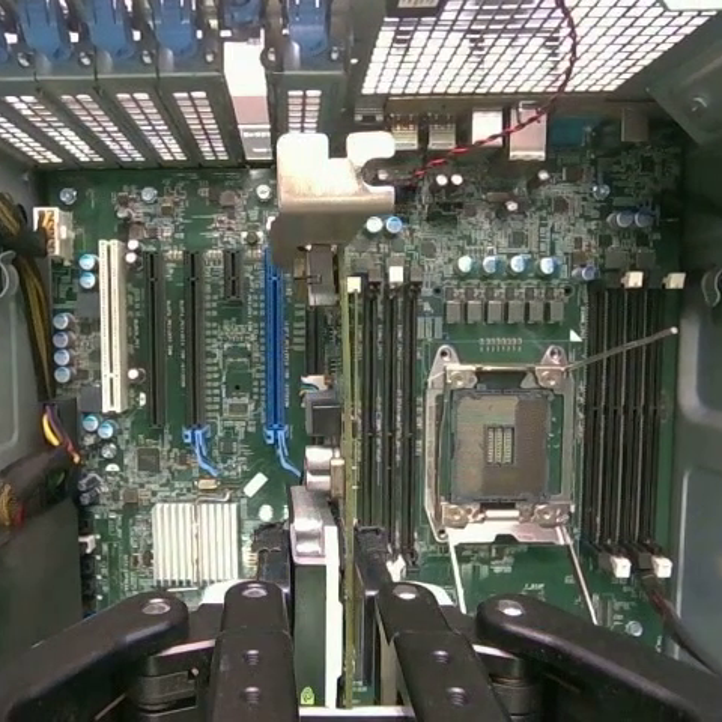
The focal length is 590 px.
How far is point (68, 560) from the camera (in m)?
0.278
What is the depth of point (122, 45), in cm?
18.3
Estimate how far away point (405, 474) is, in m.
0.304
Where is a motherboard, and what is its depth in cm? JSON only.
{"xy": [214, 364], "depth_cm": 30.4}
